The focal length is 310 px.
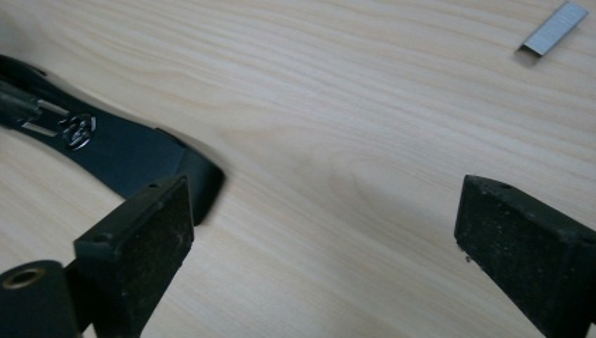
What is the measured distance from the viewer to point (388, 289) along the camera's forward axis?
0.530 feet

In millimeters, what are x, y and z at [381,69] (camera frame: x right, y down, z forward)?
(52, -62, 190)

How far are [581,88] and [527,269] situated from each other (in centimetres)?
15.1

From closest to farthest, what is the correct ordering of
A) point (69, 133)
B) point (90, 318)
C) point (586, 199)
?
point (90, 318)
point (586, 199)
point (69, 133)

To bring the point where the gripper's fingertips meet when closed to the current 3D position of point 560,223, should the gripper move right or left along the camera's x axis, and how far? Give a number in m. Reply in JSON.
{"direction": "right", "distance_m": 0.048}

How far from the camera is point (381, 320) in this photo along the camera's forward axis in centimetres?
15.9

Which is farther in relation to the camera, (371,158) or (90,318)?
(371,158)

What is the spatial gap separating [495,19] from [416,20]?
0.146 ft

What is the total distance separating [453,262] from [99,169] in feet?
0.74

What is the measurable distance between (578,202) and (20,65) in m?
0.39

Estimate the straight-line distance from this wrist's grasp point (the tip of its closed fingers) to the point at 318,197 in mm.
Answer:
69

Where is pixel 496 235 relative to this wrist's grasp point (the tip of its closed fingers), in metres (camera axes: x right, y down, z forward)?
(0.043, 0.011, -0.033)

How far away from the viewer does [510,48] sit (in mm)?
175

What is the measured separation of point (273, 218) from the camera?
0.604 ft

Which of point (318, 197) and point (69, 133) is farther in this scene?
point (69, 133)

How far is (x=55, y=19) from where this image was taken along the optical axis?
0.27m

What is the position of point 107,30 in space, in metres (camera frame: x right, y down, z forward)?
(-0.158, -0.115, 0.252)

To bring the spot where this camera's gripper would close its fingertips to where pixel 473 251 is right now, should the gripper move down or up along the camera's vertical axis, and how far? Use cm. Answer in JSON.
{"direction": "down", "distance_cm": 1.8}

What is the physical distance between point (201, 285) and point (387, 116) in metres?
0.15

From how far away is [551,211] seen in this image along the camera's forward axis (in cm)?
7.1

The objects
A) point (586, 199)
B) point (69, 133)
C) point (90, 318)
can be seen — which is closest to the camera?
point (90, 318)

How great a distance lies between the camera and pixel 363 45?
0.20m

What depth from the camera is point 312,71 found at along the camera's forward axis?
0.657 feet

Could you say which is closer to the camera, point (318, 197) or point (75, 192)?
point (318, 197)

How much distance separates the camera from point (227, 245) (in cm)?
18.7

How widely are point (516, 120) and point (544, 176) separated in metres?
0.03

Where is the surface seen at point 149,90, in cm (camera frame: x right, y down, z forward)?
(-11.0, -5.8, 22.7)
